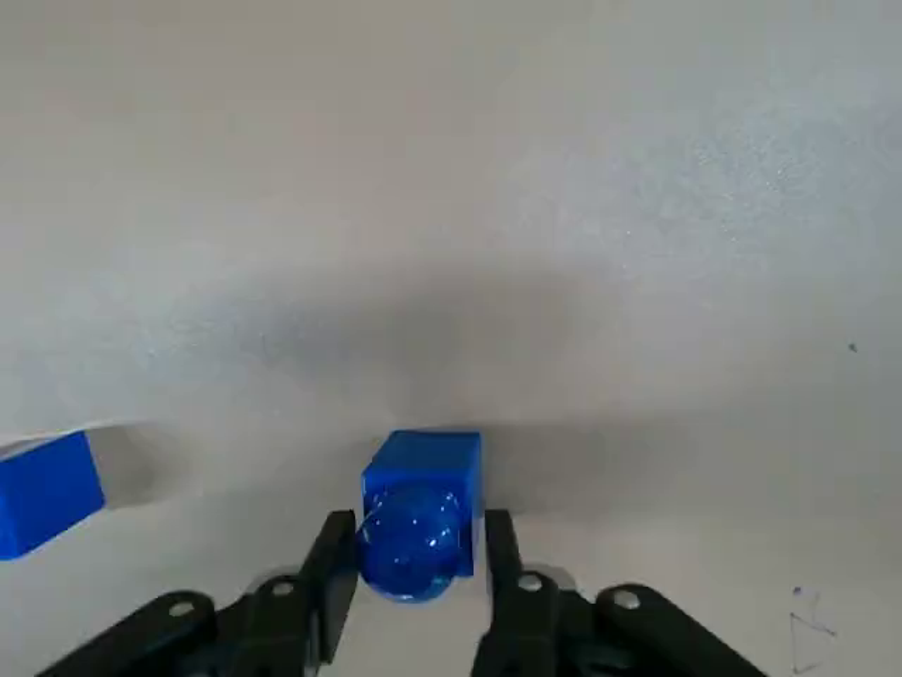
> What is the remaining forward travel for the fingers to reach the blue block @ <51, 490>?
Approx. 0.019 meters.
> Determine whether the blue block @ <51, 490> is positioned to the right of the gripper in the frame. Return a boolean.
False
